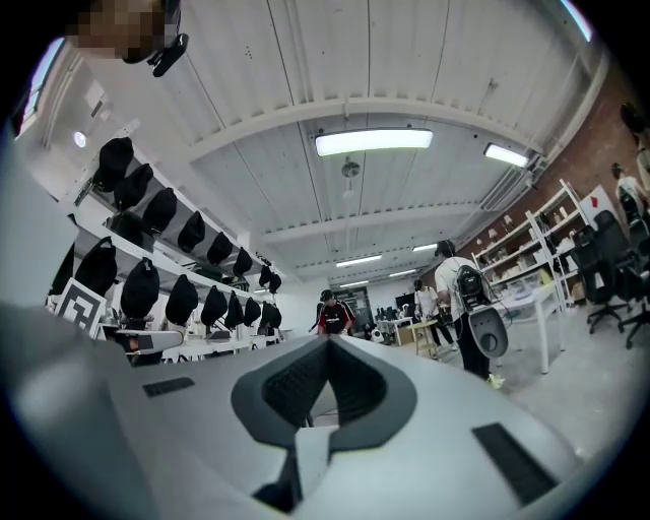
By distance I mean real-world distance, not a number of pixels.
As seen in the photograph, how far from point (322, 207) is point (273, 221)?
3.000 ft

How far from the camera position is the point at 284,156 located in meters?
1.551

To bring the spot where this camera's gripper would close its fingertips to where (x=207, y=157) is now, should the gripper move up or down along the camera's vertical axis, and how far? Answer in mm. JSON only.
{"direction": "up", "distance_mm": 1225}

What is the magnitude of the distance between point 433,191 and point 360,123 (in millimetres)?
1908

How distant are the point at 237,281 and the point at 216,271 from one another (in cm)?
28.3

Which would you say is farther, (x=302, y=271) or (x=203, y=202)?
(x=302, y=271)

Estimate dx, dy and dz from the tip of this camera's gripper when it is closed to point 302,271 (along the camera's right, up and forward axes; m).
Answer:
(-0.776, -0.264, 4.317)

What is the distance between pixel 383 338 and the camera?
405.8 centimetres

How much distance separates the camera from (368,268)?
467.5 centimetres

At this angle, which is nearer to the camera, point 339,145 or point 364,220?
point 339,145

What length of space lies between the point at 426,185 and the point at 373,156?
1.206 m

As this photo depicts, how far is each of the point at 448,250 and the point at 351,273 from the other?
337.7 cm

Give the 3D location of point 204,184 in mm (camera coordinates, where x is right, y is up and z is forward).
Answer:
(-1605, 990, 1539)

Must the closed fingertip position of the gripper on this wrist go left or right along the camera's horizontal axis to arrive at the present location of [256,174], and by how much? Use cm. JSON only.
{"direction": "left", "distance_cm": 90.4}

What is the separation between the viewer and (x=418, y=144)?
1199 millimetres

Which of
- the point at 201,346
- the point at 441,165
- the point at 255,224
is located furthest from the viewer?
the point at 255,224

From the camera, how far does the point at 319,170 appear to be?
1.803m

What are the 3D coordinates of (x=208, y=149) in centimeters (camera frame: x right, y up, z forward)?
(-115.6, 106.9, 105.4)

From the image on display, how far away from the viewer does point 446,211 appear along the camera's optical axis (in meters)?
2.687

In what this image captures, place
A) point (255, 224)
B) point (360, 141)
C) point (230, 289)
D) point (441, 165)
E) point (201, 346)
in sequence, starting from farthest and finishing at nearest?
1. point (255, 224)
2. point (441, 165)
3. point (360, 141)
4. point (230, 289)
5. point (201, 346)

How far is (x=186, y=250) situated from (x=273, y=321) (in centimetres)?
121.1

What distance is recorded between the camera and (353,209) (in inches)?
104.09

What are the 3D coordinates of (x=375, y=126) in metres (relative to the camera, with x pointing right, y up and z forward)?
(0.505, 1.469, 1.320)

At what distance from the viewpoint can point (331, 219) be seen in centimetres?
283.5

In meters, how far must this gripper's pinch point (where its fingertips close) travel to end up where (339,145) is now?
1.565

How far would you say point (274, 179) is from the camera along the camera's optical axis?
5.953 feet

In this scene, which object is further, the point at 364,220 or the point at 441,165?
the point at 364,220
